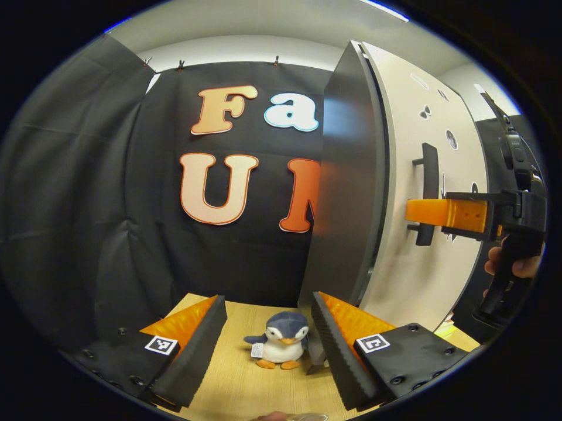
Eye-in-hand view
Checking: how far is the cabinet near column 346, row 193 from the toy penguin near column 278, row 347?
430 mm
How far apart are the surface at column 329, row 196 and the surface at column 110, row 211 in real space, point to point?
794 mm
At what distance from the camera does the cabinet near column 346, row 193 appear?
344 mm
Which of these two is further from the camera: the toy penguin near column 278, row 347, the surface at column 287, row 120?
the surface at column 287, row 120
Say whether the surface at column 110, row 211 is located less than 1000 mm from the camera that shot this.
yes
